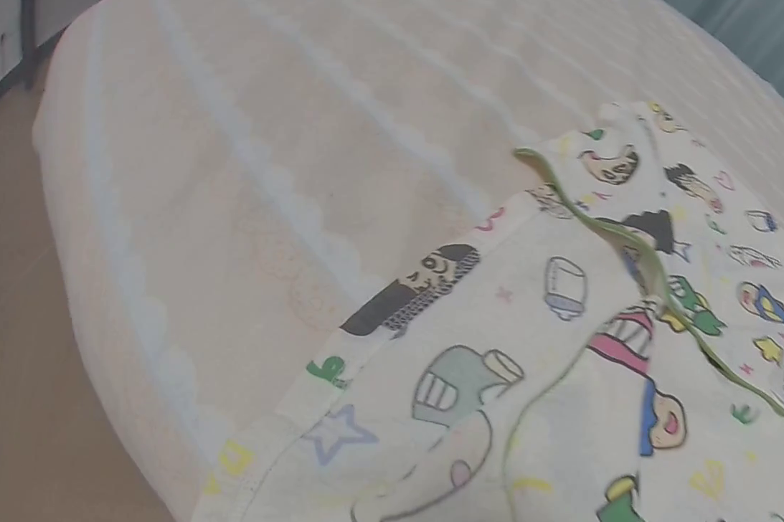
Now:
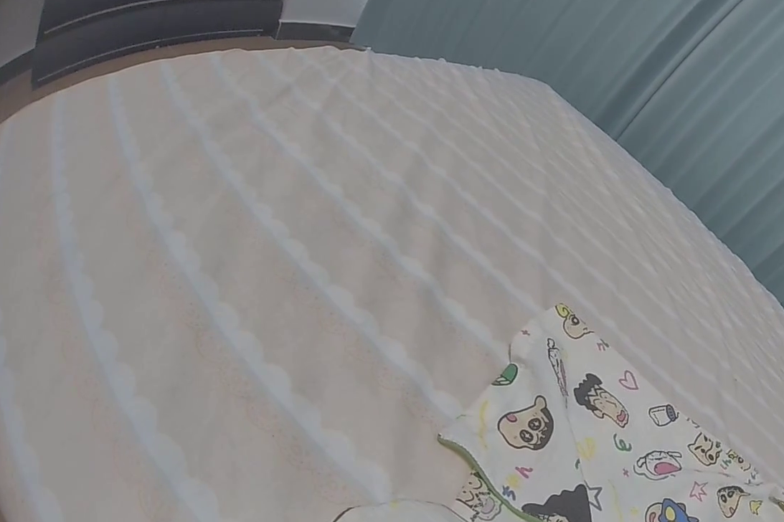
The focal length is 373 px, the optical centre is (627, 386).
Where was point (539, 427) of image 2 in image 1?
[623, 170]
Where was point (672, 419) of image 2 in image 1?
[771, 229]
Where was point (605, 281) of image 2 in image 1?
[699, 112]
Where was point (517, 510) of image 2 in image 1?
[589, 220]
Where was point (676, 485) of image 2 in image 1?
[775, 278]
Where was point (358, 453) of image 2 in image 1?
[425, 141]
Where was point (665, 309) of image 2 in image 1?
[763, 156]
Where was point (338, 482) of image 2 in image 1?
[397, 155]
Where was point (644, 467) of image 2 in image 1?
[739, 255]
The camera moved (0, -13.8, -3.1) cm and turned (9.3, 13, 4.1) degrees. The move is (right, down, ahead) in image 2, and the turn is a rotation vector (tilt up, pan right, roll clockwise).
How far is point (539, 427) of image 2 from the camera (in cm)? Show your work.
In image 1: (623, 170)
Lens distortion: too large to triangulate
Depth by eye ≈ 27.8 cm
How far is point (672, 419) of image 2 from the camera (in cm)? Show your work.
In image 1: (771, 229)
Lens distortion: too large to triangulate
Depth by eye ≈ 40.4 cm
